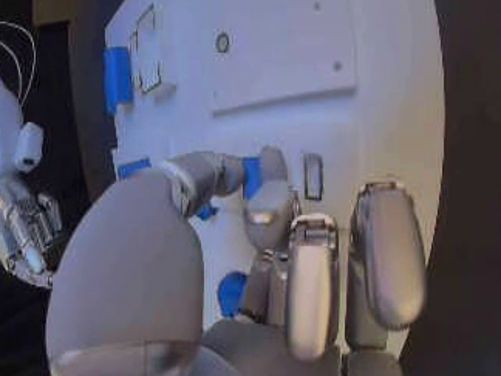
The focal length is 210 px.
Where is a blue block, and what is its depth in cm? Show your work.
Pixel: (118, 79)
Edge pixels: (116, 47), (119, 102)
Apparent size = √((119 − 116)² + (102 − 47)²) = 55 px
Physical size ≈ 6.0 cm
Distance = focal length × physical size / apparent size = 210 × 6.0 / 55 = 22.9 cm
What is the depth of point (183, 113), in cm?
19.4
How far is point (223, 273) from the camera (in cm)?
21.0
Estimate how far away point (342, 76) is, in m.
0.10
